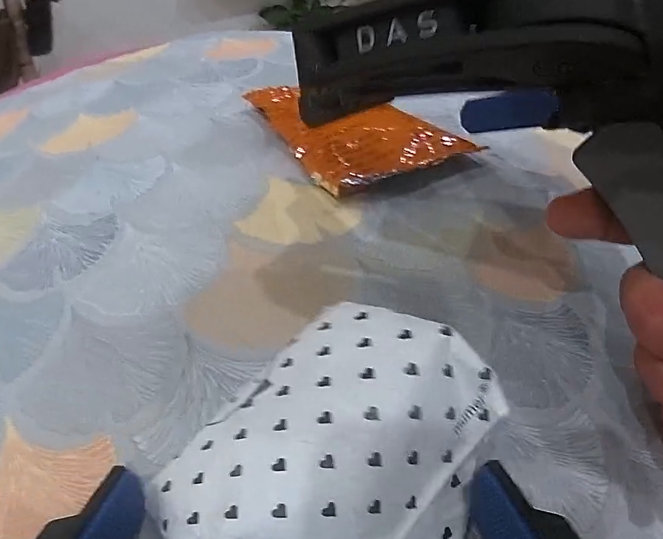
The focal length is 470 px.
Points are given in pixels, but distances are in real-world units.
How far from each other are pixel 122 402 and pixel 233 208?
0.306ft

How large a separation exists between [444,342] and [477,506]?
0.042 meters

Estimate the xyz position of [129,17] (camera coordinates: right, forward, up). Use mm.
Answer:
(-709, 1435, 954)

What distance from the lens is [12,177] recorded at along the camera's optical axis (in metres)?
0.208

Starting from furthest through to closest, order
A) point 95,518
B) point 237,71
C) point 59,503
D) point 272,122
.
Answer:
point 237,71
point 272,122
point 59,503
point 95,518

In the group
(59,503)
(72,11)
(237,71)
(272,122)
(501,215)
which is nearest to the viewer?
(59,503)

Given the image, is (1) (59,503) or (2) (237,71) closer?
(1) (59,503)

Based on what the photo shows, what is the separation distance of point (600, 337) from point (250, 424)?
130 mm

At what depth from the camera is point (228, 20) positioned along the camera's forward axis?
1722 millimetres

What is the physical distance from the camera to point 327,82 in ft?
0.376

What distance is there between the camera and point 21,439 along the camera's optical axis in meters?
0.111

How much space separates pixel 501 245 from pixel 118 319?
0.148 meters

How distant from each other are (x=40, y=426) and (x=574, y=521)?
6.27 inches

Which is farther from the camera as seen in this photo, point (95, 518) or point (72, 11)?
point (72, 11)

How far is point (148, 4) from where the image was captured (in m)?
1.454

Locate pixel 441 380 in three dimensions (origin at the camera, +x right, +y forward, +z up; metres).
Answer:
(0.027, 0.109, -0.026)

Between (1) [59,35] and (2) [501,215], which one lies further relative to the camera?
(1) [59,35]

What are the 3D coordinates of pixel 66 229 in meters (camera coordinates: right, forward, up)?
(-0.112, 0.178, 0.021)

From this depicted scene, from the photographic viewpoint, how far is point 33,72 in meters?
1.129

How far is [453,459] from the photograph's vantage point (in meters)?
0.103

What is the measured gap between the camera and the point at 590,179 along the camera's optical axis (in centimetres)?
11.9

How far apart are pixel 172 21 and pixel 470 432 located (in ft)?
6.177

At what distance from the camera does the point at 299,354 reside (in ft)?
0.404
